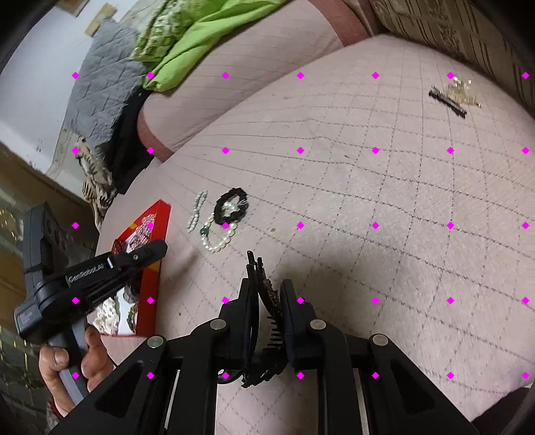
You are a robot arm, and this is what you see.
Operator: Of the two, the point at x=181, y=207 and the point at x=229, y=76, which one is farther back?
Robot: point at x=229, y=76
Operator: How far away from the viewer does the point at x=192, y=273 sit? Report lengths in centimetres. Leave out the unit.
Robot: 25.9
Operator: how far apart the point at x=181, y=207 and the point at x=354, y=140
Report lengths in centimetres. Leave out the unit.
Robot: 30.7
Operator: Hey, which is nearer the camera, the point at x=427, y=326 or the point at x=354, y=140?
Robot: point at x=427, y=326
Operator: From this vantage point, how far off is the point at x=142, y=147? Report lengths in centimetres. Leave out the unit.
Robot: 64.3
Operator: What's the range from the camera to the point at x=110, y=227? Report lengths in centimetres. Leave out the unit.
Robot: 67.5
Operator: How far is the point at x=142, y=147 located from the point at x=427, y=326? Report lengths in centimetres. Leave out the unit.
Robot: 88.5
